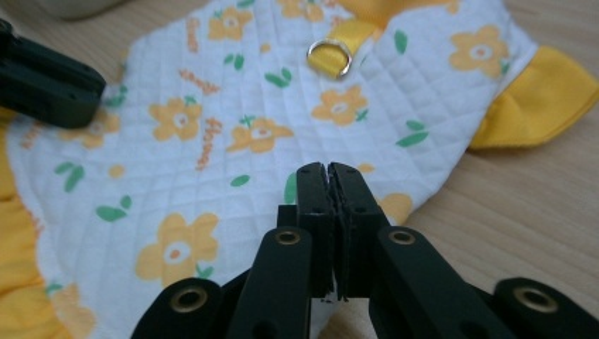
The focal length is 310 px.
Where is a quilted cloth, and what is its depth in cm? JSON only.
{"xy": [154, 188], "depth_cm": 13.0}
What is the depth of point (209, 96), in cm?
16.0
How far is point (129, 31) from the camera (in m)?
0.230
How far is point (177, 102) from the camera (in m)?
0.160
